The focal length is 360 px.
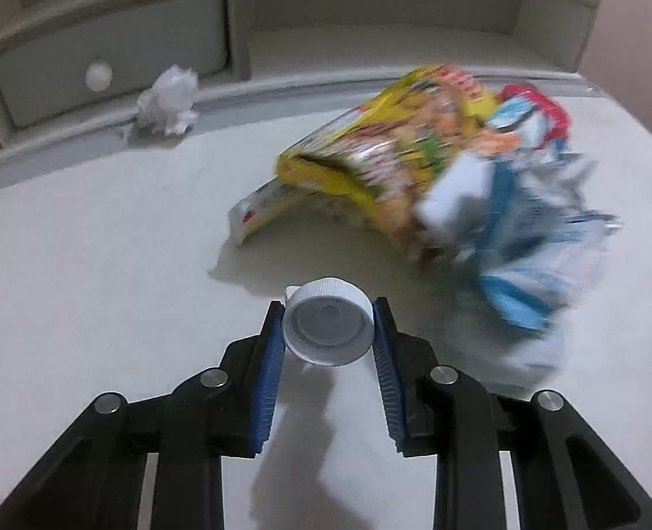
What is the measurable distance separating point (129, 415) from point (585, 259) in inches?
6.61

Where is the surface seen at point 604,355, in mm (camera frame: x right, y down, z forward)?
(155, 57, 151)

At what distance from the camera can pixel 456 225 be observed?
0.139m

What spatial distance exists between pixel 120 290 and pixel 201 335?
5.2 cm

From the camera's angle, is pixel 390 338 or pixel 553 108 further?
pixel 553 108

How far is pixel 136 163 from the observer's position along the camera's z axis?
21.4 centimetres

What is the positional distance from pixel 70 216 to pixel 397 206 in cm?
19.7

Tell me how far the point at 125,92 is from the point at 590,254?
0.357m

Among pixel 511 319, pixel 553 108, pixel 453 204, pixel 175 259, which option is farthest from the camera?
pixel 553 108

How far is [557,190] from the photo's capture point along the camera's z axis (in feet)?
0.423

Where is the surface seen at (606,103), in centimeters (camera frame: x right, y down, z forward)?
(40.1, -21.3, 34.7)

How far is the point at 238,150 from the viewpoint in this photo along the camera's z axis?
0.226 m

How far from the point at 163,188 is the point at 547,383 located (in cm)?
24.2

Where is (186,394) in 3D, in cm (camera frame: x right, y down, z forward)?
(-3.1, 3.0, 7.2)

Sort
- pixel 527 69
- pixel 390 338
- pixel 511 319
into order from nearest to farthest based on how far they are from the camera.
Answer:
pixel 390 338 → pixel 511 319 → pixel 527 69

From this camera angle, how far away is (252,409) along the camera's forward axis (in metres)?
0.073

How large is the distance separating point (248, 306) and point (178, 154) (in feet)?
0.417

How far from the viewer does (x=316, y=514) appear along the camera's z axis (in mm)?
113

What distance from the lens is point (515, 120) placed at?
179 mm

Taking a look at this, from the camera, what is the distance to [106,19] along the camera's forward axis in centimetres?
19.3

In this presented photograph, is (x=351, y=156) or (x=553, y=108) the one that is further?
(x=553, y=108)

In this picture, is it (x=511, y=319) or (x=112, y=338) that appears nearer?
(x=511, y=319)

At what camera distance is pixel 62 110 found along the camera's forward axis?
23.9cm
